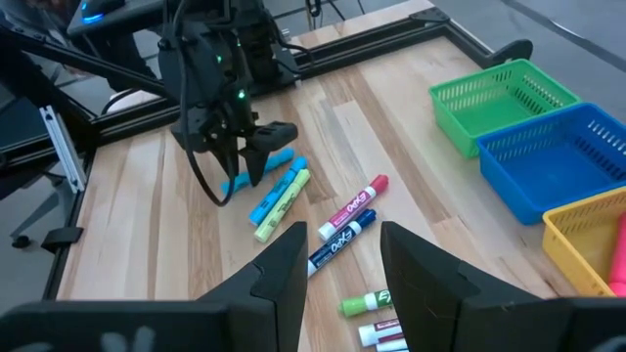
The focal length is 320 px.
If we only count the gripper's forward direction, how far is the blue dry-erase marker at column 259, row 213 from the fingertips? Answer in a sentence.
The forward distance from the fingertips along the tool axis to the blue dry-erase marker at column 259, row 213 is 28.7 cm.
Looking down the gripper's axis, how far ahead of the tips is the pink marker at column 348, row 211? Answer in a sentence.
Along the gripper's pointing direction, the pink marker at column 348, row 211 lies ahead of the fingertips by 26.5 cm.
If you want to line up with the yellow bin at column 581, row 223, is it a left or a right move? Answer in a sentence.
With the gripper as reference, the yellow bin at column 581, row 223 sits to the right.
how much left or right till im lined up with the blue dry-erase marker at column 259, row 213
Answer in a sentence.
The left/right gap between the gripper fingers and the blue dry-erase marker at column 259, row 213 measures 8.5 cm left.
Sideways, where's the blue bin at column 553, row 159 compared to the fingertips? Answer in a sentence.
The left/right gap between the gripper fingers and the blue bin at column 553, row 159 measures 29.8 cm right.
if the hand moves 21 cm straight ahead, does it still fall short of the blue bin at column 553, row 159
yes
side-to-side offset of the pink marker at column 348, row 211 from fingertips
Answer in a sentence.
To line the gripper up with the pink marker at column 348, row 211, it needs to move 3.2 cm right.
How much distance separates the camera from the yellow bin at column 581, row 223? Answer in a sentence.
The depth at the yellow bin at column 581, row 223 is 33.1 cm.
